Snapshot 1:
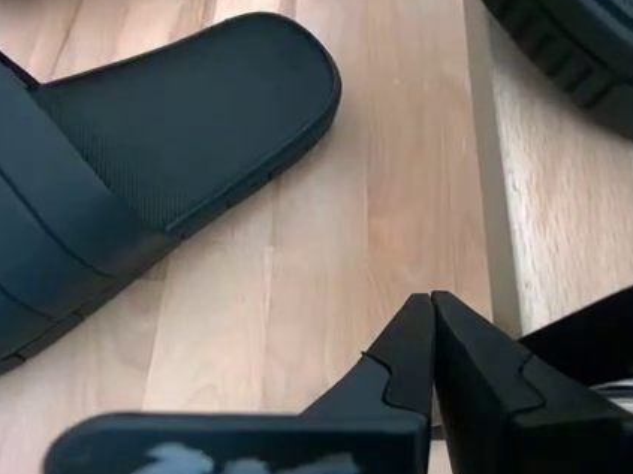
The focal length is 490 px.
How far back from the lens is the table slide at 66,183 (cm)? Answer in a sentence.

That's 18 cm.

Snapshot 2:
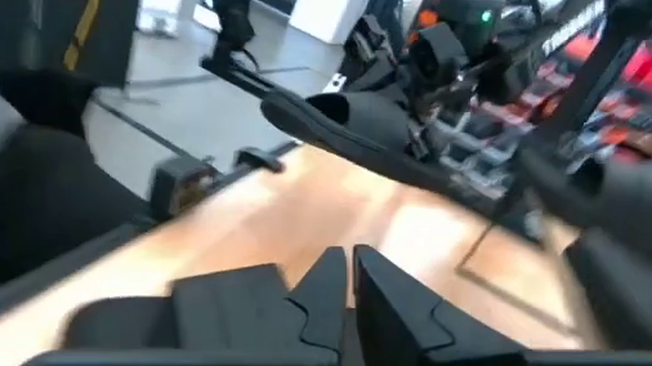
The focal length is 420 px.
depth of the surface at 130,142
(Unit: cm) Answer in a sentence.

It's roughly 176 cm from the lens.

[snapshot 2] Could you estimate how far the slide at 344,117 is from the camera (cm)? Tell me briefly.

Depth: 40 cm.

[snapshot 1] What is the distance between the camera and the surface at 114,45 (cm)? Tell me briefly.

27 cm from the camera.

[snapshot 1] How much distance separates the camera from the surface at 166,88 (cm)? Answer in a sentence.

Its depth is about 24 cm.

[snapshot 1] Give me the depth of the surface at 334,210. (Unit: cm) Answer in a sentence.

The depth is 25 cm.

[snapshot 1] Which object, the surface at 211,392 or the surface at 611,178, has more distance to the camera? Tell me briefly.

Farther: the surface at 211,392

